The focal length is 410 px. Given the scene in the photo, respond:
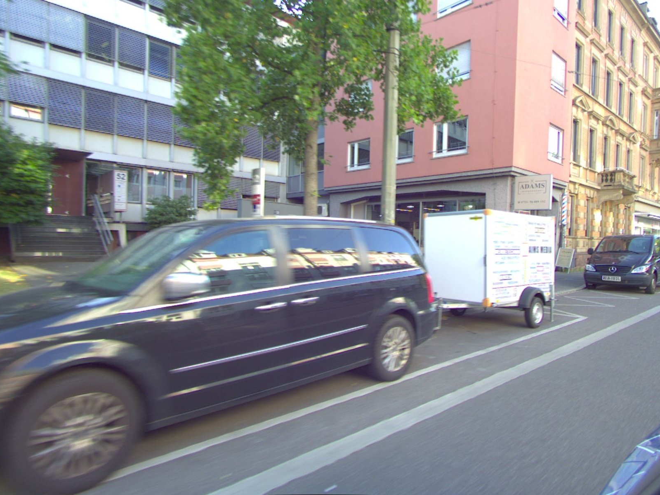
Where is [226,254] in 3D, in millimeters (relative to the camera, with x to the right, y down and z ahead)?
(-844, 56, 3310)

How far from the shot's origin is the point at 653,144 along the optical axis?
29584 millimetres

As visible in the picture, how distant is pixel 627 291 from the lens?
42.7 ft

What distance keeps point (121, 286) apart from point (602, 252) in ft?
50.3

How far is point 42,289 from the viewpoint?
343 cm

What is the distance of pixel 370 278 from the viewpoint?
14.0ft

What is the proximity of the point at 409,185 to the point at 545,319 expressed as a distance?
39.7 ft

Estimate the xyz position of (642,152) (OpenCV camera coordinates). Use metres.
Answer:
(21.50, -6.33, 28.62)

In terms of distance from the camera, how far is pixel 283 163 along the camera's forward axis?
89.7ft

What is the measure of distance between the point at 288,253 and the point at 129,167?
21745mm

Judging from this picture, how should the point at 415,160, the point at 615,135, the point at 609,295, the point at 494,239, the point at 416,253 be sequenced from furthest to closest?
the point at 615,135
the point at 415,160
the point at 609,295
the point at 494,239
the point at 416,253

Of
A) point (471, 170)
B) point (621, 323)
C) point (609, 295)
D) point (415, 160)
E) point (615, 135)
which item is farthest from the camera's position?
point (615, 135)

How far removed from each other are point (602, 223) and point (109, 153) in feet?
87.9

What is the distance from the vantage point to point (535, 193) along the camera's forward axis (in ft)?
50.8

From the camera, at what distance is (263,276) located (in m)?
3.68

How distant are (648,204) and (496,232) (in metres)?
30.8

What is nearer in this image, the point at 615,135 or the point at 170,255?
the point at 170,255

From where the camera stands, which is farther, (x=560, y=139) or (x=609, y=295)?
(x=560, y=139)

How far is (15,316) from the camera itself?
8.38ft

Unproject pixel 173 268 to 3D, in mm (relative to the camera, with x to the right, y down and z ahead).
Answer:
(-1109, 144, 2878)

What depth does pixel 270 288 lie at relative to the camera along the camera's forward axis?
11.2ft

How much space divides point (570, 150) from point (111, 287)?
21203mm
